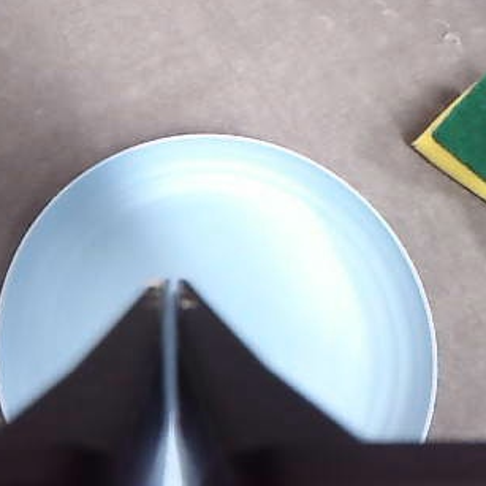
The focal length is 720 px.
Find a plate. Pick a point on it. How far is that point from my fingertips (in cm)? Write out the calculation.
Where the fingertips would meet: pixel (170, 304), depth ~ 13.3 cm
Plate: pixel (301, 268), depth ~ 36.7 cm
Forward = object depth - fingertip depth = 36.7 - 13.3 = 23.4 cm
Right of the fingertips ~ 6.7 cm
Down from the fingertips ~ 2.9 cm
Straight-line distance = sqrt(forward**2 + right**2 + down**2) = sqrt(23.4**2 + 6.7**2 + 2.9**2) = 24.5 cm
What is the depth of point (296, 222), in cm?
37.5
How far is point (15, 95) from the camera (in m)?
0.413
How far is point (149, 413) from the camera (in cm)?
9.8
